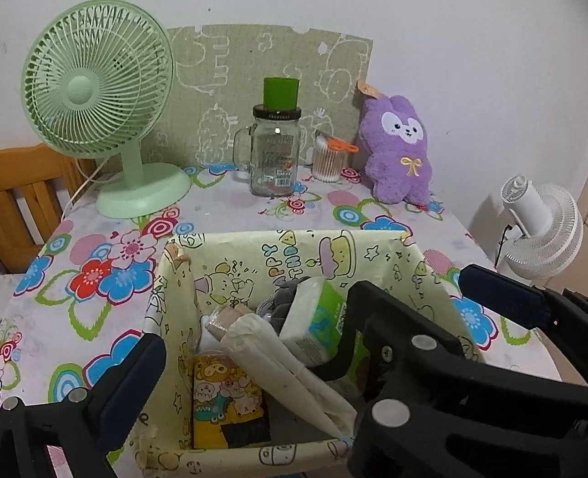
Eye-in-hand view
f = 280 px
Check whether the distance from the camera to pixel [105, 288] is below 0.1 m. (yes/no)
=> No
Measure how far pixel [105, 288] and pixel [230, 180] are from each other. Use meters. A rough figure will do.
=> 0.30
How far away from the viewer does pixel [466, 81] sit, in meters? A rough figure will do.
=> 0.48
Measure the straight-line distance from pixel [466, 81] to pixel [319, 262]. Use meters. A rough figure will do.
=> 0.60
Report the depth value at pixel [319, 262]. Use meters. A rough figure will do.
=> 0.22
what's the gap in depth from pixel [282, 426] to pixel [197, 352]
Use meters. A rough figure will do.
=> 0.03
